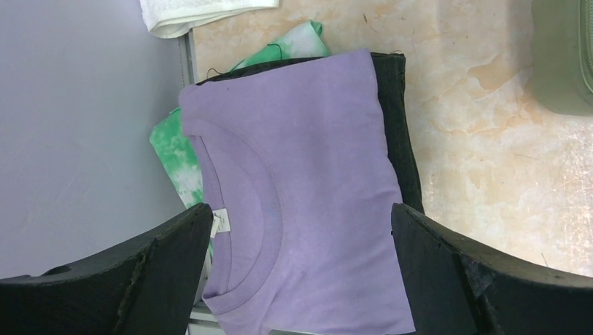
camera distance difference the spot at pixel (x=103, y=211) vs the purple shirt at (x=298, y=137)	5 cm
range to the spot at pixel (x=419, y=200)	27 cm
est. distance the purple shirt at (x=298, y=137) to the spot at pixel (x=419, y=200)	12 cm
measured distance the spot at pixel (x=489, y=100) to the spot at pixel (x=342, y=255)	20 cm
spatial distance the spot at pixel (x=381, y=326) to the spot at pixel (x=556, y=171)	22 cm
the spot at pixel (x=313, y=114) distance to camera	28 cm
